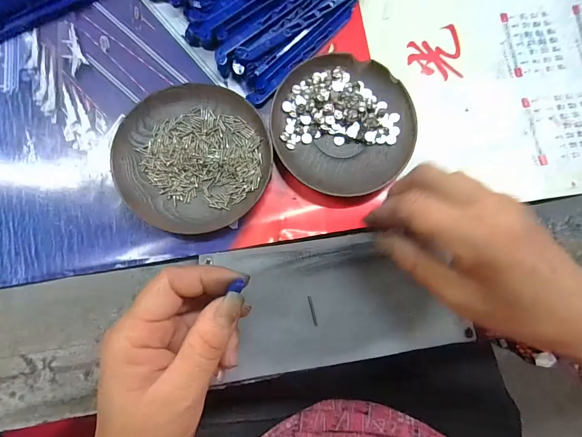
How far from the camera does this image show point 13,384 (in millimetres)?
241

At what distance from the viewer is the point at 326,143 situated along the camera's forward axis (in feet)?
0.901

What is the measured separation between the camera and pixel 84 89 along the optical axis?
274 mm

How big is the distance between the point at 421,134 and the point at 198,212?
194mm

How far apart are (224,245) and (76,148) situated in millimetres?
142

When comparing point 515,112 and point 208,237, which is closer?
point 208,237

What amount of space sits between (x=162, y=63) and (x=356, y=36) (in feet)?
0.554

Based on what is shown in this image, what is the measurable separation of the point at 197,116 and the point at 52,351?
20.6 cm

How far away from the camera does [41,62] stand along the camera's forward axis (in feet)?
0.905

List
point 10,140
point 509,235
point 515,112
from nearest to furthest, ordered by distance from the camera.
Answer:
1. point 509,235
2. point 10,140
3. point 515,112

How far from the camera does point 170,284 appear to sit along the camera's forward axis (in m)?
0.181

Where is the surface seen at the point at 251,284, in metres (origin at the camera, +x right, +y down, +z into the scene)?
(-0.030, 0.050, 0.252)

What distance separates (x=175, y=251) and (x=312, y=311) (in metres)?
0.113

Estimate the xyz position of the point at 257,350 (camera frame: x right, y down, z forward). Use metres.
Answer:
(-0.024, 0.096, 0.245)

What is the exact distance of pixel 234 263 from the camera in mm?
253

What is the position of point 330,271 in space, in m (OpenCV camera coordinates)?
(0.030, 0.040, 0.257)

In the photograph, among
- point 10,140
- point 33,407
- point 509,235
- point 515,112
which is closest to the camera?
point 509,235

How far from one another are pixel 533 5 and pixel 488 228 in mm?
280

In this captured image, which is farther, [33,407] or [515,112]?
[515,112]

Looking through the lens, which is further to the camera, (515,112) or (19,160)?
(515,112)

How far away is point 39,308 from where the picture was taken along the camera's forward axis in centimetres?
24.8

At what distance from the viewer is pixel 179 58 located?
283 mm

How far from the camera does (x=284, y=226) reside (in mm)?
265
